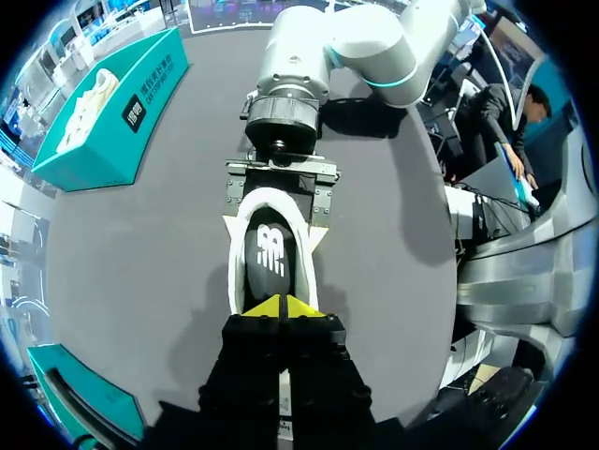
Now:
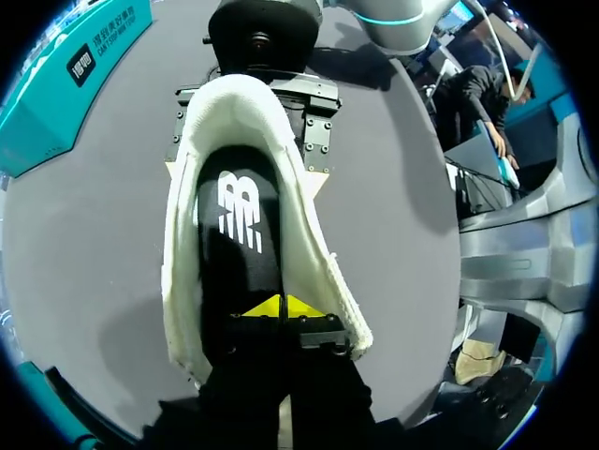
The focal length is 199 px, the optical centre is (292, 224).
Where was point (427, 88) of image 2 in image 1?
[448, 111]
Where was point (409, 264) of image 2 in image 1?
[400, 291]
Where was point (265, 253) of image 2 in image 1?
[285, 277]
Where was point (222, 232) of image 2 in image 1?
[259, 262]
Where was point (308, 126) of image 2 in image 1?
[316, 194]
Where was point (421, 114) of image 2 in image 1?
[427, 155]
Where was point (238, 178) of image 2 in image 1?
[270, 229]
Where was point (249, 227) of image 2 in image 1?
[276, 260]
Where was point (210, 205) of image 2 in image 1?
[252, 247]
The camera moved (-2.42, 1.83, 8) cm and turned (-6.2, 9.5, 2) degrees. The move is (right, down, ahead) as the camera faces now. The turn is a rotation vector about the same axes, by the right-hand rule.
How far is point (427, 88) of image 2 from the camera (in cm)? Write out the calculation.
Match in image 1: (448, 111)
Lens distortion: too large to triangulate
Depth ~ 95.9 cm
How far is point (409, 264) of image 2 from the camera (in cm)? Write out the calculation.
Match in image 1: (400, 291)
Lens distortion: too large to triangulate
Depth ~ 21.7 cm
